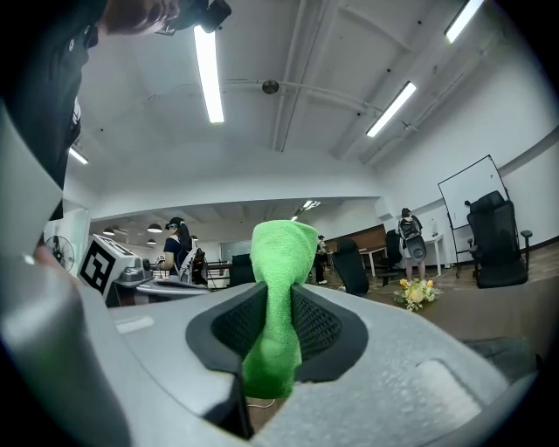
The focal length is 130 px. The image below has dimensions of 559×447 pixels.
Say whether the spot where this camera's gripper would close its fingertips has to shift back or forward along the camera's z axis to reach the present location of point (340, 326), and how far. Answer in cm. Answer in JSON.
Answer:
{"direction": "back", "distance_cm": 5.4}

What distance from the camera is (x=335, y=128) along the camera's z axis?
239.2 centimetres

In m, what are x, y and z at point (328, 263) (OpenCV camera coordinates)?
(2.134, 1.971, 5.493)

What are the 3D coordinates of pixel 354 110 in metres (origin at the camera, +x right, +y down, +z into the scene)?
(1.412, -2.080, 1.917)

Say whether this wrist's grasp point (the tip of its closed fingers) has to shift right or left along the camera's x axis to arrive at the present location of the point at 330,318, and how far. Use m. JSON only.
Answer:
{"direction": "right", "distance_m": 0.034}

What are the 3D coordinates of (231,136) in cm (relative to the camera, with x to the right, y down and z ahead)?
(-101.9, -172.3, 242.6)

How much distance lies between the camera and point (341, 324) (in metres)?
0.05

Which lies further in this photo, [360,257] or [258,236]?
[360,257]

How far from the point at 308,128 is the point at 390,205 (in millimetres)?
2818

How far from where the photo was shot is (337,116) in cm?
209.7

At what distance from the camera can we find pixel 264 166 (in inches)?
102.77

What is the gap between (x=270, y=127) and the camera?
2.35 meters

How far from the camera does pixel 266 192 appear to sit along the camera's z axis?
2466 millimetres

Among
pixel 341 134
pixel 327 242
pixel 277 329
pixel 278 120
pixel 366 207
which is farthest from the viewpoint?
pixel 327 242

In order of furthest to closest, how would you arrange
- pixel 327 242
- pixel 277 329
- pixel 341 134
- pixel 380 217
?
pixel 327 242 → pixel 380 217 → pixel 341 134 → pixel 277 329

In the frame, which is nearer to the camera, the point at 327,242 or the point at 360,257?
the point at 360,257

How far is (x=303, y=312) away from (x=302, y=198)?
2602 mm

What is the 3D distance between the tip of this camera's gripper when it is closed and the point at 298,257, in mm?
30

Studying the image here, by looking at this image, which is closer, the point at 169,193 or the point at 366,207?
the point at 169,193

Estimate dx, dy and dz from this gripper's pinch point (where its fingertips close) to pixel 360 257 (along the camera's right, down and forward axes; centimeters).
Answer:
(95.7, 41.6, 129.8)

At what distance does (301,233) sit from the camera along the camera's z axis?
0.402ft

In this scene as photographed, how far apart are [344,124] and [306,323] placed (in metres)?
3.28

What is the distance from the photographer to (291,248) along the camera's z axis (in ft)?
0.37

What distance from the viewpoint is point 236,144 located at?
2627mm

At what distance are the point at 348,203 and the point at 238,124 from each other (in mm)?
4269

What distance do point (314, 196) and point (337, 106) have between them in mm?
1810

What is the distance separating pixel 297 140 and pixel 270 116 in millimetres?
826
